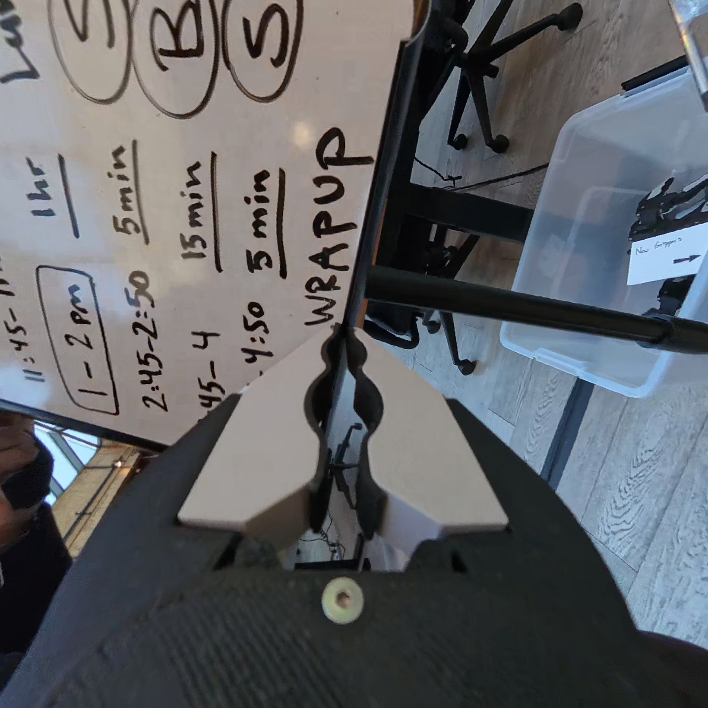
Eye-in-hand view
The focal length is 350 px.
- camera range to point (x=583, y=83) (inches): 47.1
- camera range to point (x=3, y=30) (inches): 4.9
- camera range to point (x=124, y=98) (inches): 5.2
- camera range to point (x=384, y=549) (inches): 90.0
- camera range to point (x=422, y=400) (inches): 3.7
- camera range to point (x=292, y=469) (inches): 2.9
